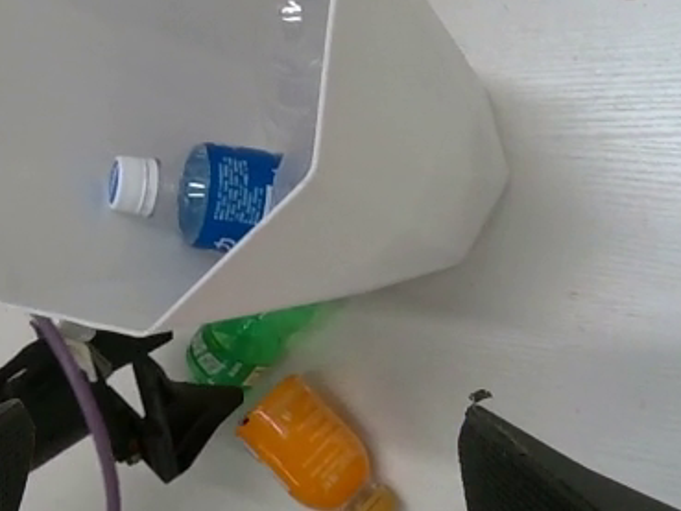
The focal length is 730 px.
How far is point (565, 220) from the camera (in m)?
0.449
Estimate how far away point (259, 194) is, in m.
0.384
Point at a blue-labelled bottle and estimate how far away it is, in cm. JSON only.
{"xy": [231, 190], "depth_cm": 37.9}
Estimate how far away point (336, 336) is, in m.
0.539
